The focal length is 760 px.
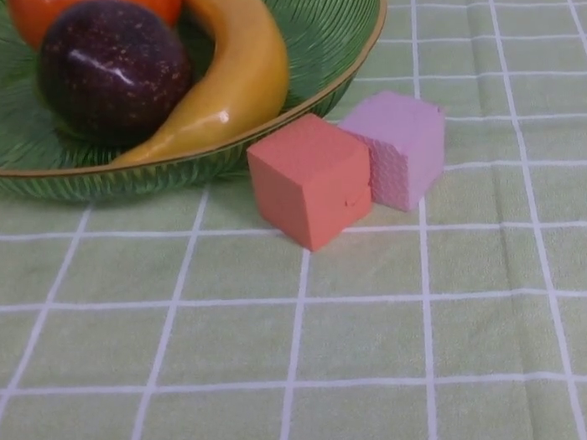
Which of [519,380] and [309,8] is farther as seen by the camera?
[309,8]

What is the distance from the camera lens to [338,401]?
0.257 m

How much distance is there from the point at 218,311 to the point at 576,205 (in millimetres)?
155

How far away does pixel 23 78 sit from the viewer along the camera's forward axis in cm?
43.1

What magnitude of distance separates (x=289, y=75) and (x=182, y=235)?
12.7 cm

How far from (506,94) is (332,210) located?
13.3 centimetres

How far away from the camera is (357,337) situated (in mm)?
276

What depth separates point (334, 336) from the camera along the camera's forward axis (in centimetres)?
27.7

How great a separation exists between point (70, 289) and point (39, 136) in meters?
0.110

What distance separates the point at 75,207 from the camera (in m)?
0.350

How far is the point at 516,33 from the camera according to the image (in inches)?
16.71

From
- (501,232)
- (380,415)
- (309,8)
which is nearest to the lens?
(380,415)

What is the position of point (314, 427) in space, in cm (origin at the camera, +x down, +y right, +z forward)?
(6.8, 0.7, 25.1)

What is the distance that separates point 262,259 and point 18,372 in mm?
95

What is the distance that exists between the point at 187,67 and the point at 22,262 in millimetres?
110

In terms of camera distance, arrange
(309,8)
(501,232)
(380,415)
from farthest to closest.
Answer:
(309,8) > (501,232) > (380,415)

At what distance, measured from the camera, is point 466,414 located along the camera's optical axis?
246 millimetres

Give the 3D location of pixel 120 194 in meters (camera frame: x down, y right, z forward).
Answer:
(-0.011, -0.071, 0.330)

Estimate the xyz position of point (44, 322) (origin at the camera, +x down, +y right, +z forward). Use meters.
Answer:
(0.038, -0.092, 0.301)

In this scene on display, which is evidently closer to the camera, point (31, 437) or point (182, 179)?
point (31, 437)

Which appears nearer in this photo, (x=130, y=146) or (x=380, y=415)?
(x=380, y=415)

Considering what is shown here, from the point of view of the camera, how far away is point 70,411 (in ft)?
0.881

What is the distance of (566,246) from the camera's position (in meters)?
0.296
